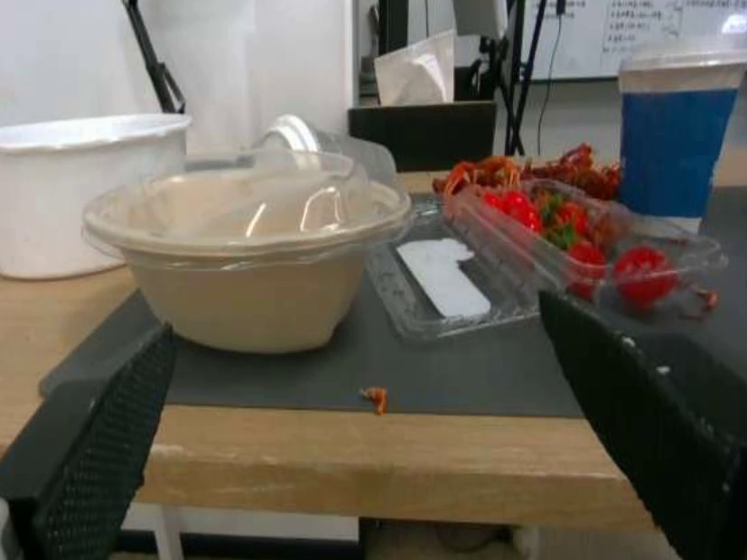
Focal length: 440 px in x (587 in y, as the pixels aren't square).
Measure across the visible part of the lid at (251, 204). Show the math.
Real size ≈ 18.6 cm
Edge pixels: (84, 220), (402, 191)
Size in pixels = sqrt((402 - 84)^2 + (220 - 191)^2) = 319 px
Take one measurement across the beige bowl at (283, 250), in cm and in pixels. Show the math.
Real size ≈ 15.1 cm
Edge pixels: (141, 288), (408, 217)
Size in pixels = sqrt((408 - 141)^2 + (288 - 217)^2) = 276 px
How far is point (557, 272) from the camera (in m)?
0.277
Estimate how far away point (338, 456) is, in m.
0.191
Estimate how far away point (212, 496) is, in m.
0.200
